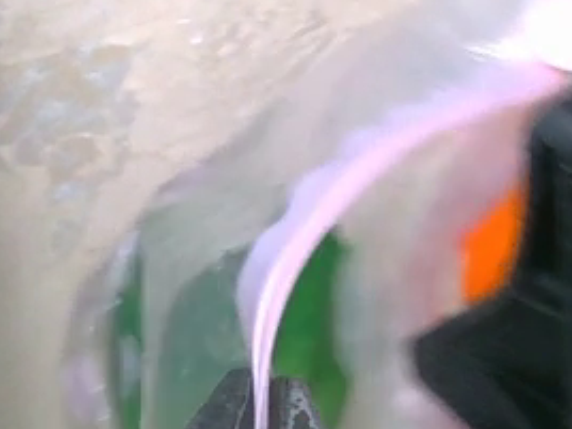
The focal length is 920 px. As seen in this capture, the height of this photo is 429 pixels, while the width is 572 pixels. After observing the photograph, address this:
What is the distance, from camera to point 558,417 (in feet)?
0.608

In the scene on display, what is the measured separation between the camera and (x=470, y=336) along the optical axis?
0.202m

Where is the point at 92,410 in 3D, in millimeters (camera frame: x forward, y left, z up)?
(436, 91, -93)

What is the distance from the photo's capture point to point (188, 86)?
478 millimetres

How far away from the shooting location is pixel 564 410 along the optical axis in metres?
0.183

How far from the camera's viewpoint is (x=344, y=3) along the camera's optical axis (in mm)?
489

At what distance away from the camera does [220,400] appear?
0.125 meters

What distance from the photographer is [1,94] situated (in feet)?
1.573

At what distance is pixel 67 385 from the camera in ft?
1.443

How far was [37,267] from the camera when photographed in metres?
0.455
